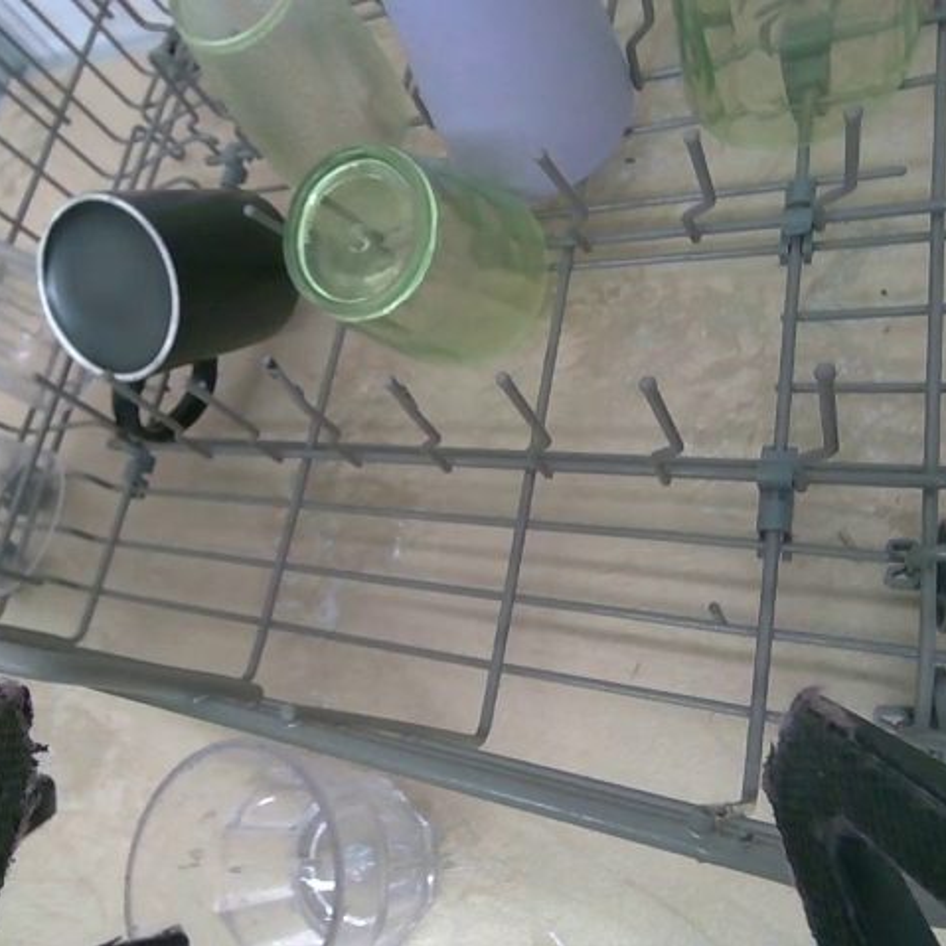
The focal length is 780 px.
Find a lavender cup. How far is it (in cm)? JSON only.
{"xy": [518, 81], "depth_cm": 25.4}
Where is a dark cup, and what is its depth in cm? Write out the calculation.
Location: (153, 277)
Endpoints: (145, 191), (184, 364)
Size in pixels = √((184 − 145)² + (364 − 191)²) = 177 px
True size ≈ 7.4 cm
Depth = focal length × true size / size in pixels = 780 × 7.4 / 177 = 32.6 cm
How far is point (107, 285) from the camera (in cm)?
33.1
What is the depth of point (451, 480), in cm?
36.1
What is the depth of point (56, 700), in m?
0.42
